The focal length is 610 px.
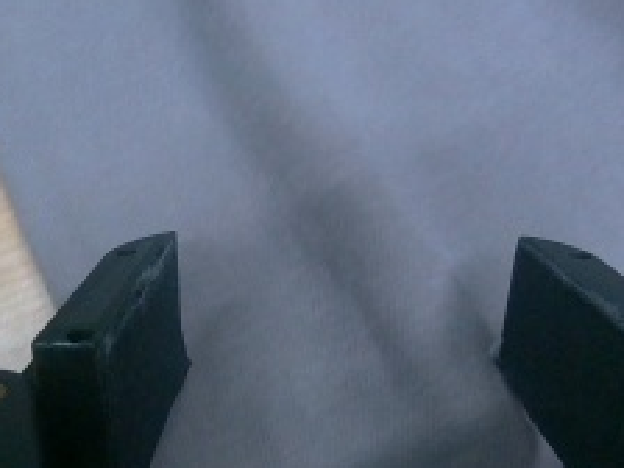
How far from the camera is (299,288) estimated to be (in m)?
0.116

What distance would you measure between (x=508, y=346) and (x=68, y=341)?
0.203 feet

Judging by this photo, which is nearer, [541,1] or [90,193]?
[90,193]

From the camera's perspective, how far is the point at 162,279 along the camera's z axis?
3.41 inches

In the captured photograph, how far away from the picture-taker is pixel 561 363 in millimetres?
78

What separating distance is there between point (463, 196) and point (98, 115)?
0.267ft

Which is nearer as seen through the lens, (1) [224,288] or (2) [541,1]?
(1) [224,288]

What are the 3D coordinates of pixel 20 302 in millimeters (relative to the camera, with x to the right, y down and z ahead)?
(-56, 13, 114)

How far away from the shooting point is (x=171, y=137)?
0.433ft

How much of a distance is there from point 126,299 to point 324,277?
4.9 centimetres

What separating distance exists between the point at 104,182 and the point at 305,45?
57 millimetres

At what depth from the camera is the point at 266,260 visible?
0.119 m

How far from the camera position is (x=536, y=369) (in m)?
0.084

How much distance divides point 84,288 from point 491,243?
7.8cm

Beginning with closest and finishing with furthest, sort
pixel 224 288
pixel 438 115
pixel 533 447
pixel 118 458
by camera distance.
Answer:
pixel 118 458 → pixel 533 447 → pixel 224 288 → pixel 438 115

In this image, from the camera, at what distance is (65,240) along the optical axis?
4.73 inches

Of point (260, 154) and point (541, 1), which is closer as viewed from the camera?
point (260, 154)

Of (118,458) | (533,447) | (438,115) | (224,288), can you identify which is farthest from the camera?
(438,115)

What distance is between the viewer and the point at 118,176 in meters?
0.127

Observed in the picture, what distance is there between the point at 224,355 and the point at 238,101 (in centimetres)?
5.9

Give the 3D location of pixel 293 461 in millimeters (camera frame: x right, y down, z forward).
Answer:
(-3, 39, 101)

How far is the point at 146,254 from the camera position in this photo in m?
0.088

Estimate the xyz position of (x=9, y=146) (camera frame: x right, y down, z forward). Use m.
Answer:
(-0.066, -0.019, 0.131)
